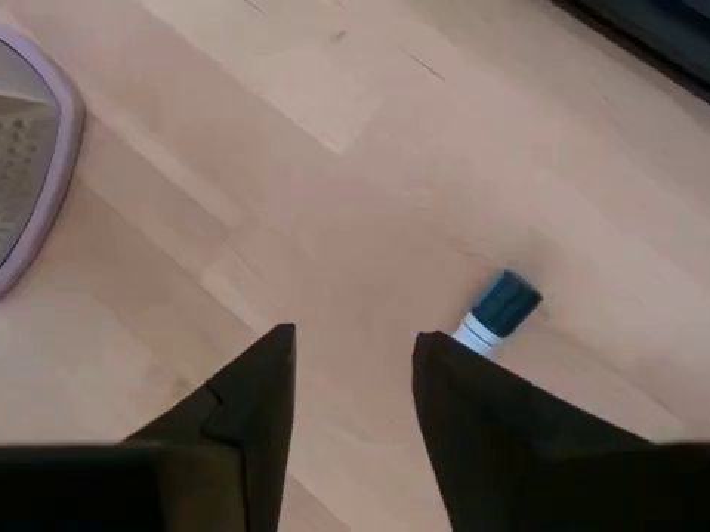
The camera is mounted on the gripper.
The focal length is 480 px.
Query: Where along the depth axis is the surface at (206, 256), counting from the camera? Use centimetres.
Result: 23.9 cm.
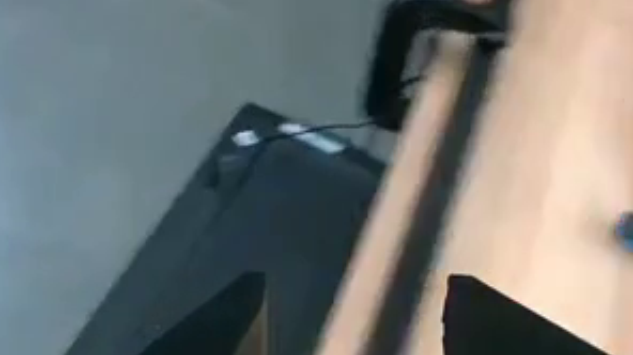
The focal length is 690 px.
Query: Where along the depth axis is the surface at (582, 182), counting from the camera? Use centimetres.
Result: 41.8 cm.
